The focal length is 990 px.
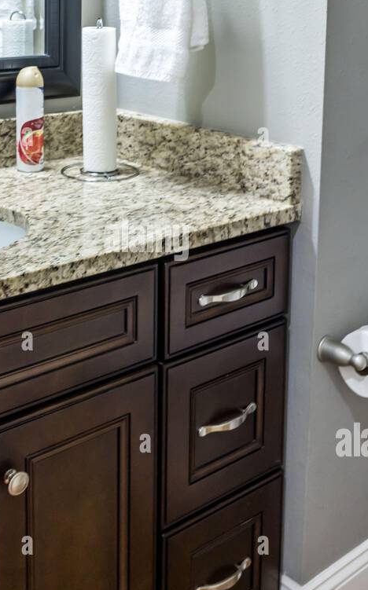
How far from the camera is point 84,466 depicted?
1.40 m

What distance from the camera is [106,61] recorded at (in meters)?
1.74

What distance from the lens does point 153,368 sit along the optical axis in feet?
4.84

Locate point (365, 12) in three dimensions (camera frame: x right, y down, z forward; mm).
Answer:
(291, -453, 1598)

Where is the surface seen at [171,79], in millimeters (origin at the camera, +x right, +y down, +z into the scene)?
(-20, -357, 1638)

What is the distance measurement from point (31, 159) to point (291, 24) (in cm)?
51

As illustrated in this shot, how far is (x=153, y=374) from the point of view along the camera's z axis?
147 centimetres

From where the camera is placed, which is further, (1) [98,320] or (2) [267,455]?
(2) [267,455]

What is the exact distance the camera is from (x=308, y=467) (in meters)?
1.76

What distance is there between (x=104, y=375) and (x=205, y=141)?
1.75ft

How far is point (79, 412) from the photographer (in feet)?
4.49

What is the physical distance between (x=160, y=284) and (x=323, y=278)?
348 mm

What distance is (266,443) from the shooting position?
1.73m

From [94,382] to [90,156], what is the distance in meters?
0.53

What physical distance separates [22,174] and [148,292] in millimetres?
460

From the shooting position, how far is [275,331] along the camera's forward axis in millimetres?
1682

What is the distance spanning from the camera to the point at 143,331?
1.44m

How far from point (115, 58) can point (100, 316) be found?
0.59 meters

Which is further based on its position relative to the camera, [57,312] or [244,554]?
[244,554]

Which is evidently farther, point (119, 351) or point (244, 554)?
point (244, 554)

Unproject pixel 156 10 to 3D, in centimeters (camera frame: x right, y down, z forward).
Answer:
(-4, -47, 164)
